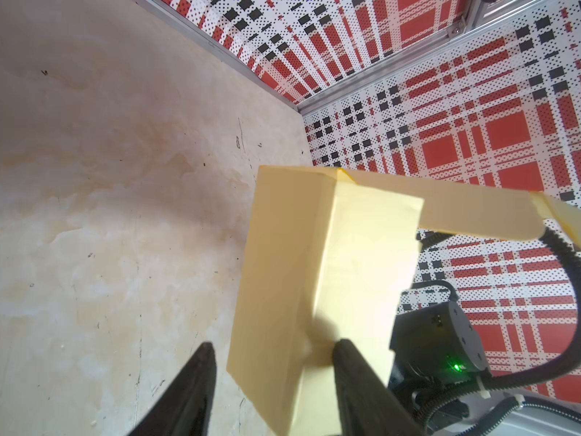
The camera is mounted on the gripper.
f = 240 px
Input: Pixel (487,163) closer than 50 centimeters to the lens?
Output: No.
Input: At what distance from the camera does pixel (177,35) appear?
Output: 35.1 centimeters.
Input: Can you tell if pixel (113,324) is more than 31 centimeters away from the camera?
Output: No.
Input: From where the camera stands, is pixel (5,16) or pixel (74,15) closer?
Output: Pixel (5,16).
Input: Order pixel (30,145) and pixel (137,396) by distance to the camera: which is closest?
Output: Pixel (30,145).
